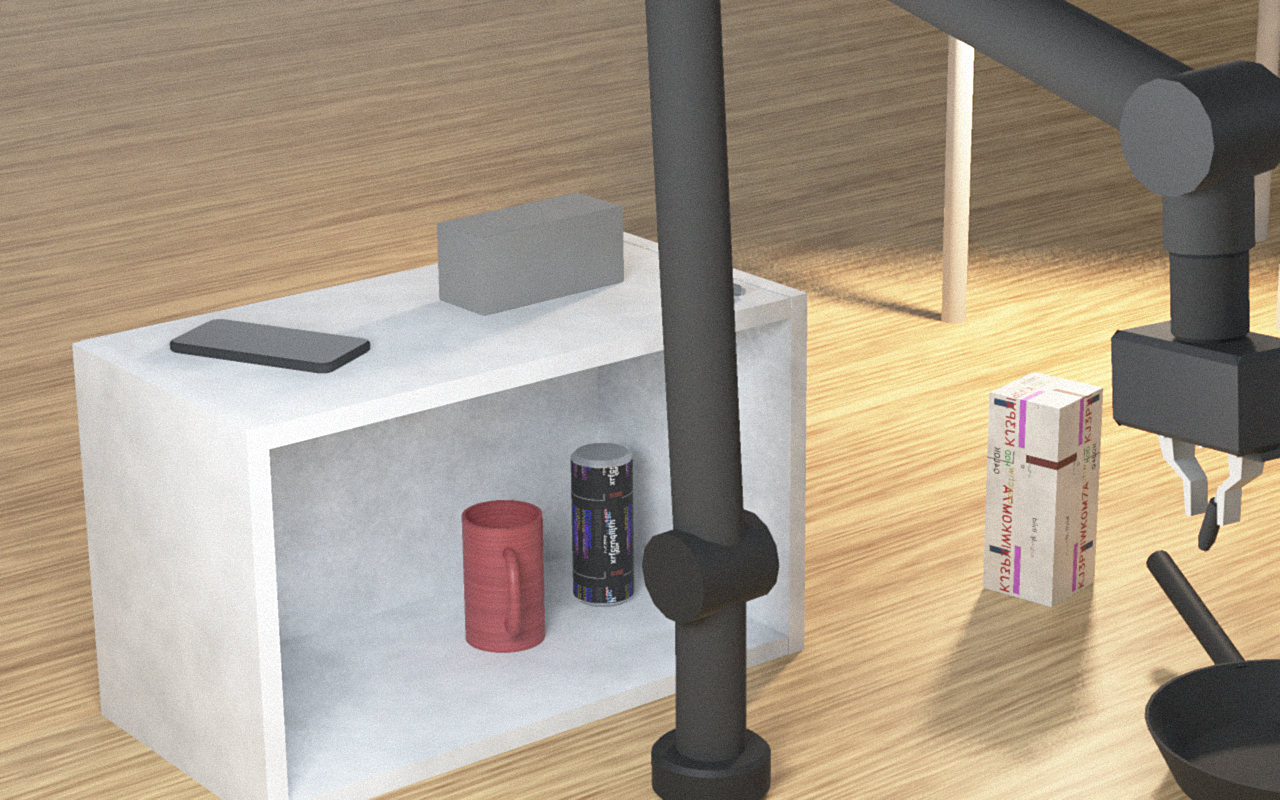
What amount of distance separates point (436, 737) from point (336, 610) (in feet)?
0.794

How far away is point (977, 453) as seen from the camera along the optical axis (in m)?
2.805

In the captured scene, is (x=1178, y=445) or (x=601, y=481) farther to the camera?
(x=601, y=481)

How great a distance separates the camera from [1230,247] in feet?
5.288

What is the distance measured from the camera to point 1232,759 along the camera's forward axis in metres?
2.141

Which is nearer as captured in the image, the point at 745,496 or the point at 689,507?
the point at 689,507

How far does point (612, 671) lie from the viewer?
2.274m

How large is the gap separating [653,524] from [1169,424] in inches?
34.26

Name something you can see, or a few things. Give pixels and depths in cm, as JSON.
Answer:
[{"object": "can", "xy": [602, 524], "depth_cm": 237.1}, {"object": "mug", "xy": [503, 576], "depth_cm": 228.9}]

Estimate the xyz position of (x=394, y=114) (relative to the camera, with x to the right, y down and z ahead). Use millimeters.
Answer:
(-374, -435, 4256)

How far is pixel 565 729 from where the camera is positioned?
7.245 ft

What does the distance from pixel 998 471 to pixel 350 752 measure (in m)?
0.643

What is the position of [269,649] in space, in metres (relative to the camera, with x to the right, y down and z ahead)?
(-0.266, 0.179, 2.009)

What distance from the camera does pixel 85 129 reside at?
4182 mm

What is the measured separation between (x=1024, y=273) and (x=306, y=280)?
877 millimetres

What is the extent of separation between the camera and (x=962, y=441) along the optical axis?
2.839 metres

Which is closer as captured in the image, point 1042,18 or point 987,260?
point 1042,18

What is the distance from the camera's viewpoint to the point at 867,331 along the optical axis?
3194 mm
